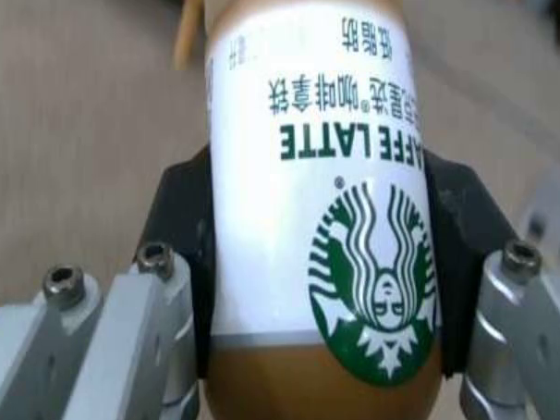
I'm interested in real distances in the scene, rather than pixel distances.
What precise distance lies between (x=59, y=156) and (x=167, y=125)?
8.29 inches

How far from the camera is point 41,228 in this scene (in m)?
0.614

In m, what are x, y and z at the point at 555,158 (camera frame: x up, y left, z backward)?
(0.121, -0.854, -1.411)

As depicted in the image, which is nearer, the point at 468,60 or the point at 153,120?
the point at 153,120

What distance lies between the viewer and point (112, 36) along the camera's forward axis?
1018 millimetres

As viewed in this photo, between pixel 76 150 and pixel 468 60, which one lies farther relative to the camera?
pixel 468 60

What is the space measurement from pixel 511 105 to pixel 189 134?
4.128 ft

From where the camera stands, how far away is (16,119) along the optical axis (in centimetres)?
73.5

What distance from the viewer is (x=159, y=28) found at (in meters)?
1.119

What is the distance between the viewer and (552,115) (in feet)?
5.485

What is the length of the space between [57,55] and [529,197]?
1.154 meters

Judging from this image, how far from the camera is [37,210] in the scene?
0.629m

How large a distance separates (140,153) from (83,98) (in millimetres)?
158

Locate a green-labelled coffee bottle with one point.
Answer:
(316, 203)

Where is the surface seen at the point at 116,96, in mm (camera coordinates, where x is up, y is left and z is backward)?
(168, 322, -873)

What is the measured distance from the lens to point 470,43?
6.597ft

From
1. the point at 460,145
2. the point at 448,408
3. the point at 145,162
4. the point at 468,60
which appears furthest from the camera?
the point at 468,60

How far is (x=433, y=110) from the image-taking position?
53.97 inches
